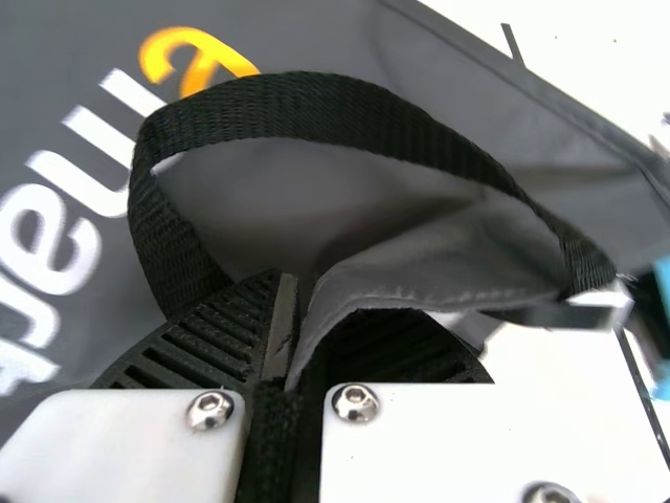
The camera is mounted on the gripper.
the spot at pixel (9, 259)/the spot at pixel (188, 86) closer to camera = spot at pixel (9, 259)
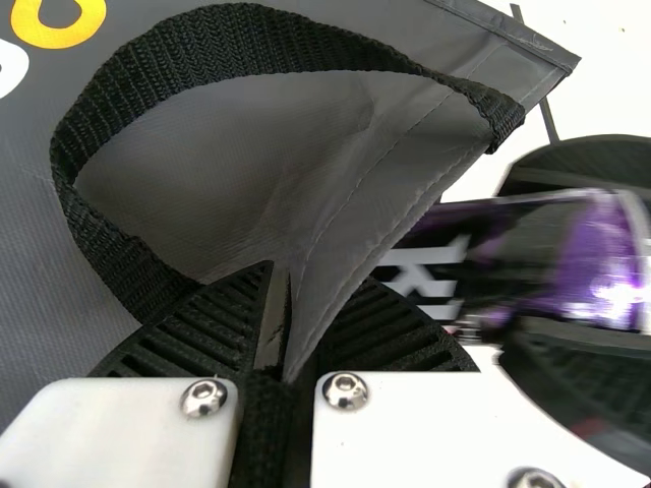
the spot at pixel (525, 22)/the spot at pixel (634, 54) closer to camera = spot at pixel (525, 22)
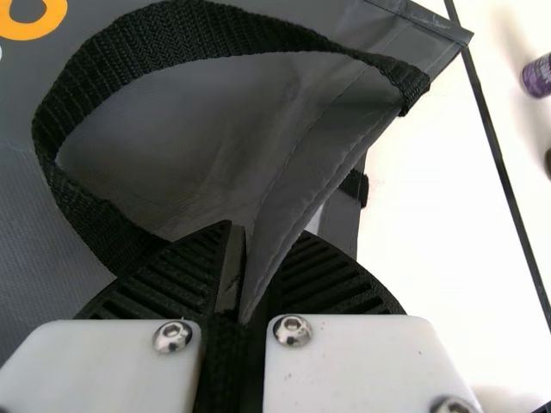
the spot at pixel (461, 88)/the spot at pixel (360, 249) closer to camera = spot at pixel (360, 249)
